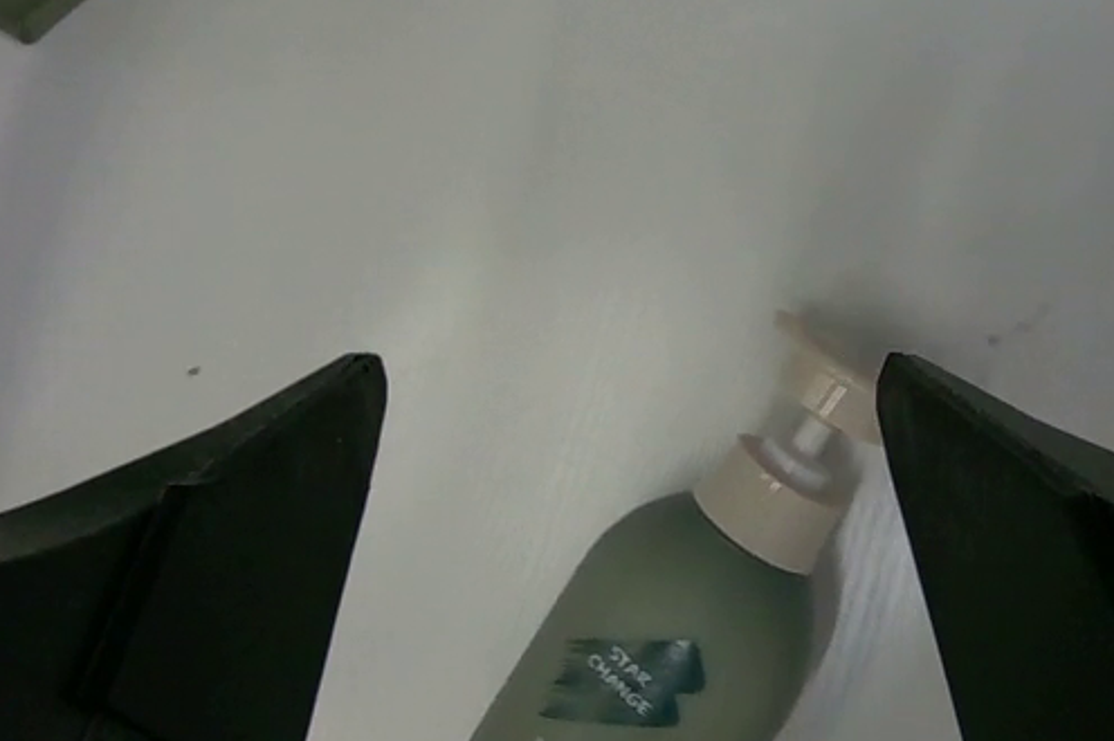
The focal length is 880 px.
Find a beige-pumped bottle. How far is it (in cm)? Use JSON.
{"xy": [661, 674], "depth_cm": 27.6}
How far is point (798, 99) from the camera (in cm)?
33.5
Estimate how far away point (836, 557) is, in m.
0.316
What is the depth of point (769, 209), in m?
0.337
